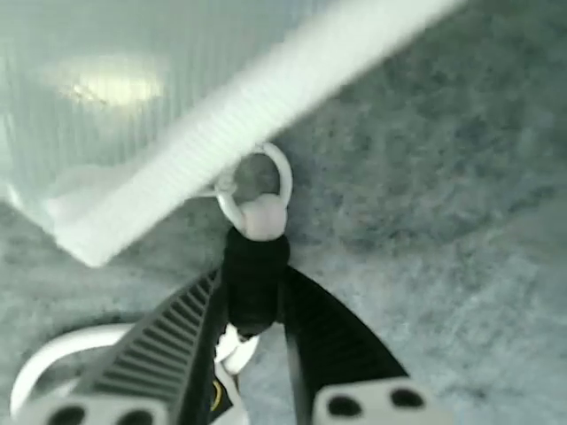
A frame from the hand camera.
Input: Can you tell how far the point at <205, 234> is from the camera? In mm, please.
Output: around 120 millimeters
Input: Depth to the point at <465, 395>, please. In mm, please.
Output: around 166 millimeters
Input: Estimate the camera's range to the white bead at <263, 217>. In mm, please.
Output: around 110 millimeters
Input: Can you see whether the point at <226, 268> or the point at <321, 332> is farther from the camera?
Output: the point at <226, 268>
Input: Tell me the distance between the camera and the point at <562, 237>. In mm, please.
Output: around 137 millimeters
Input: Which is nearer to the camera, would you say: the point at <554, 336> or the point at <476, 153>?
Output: the point at <476, 153>
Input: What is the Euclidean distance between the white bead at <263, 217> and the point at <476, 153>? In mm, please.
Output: around 66 millimeters
